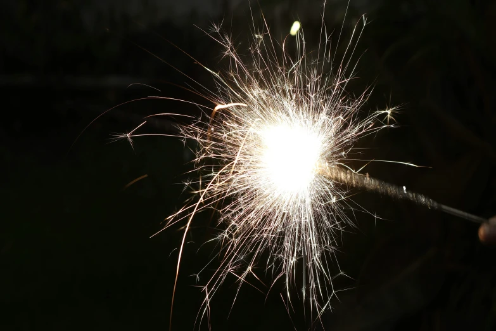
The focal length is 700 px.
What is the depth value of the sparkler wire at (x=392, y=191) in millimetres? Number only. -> 360
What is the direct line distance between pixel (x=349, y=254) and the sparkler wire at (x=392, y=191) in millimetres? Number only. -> 163
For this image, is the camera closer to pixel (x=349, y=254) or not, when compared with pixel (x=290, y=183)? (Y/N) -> N
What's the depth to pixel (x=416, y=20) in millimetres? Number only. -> 464
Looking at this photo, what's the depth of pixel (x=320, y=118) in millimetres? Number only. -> 446
